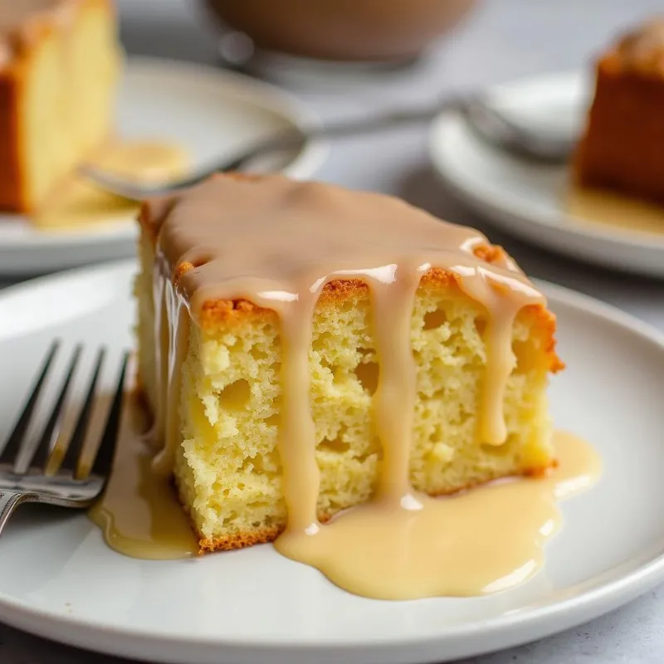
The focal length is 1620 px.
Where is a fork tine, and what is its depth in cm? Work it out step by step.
Pixel: (112, 426)
Endpoints: (100, 476), (127, 351)
Apparent size = sqrt((127 - 100)**2 + (476 - 351)**2) = 128 px
Actual size ~ 2.7 cm
Distance from the camera = focal length * actual size / apparent size = 1620 * 2.7 / 128 = 34.2 cm
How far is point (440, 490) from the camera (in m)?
0.340
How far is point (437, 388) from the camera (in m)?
0.333
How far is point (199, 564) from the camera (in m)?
0.314
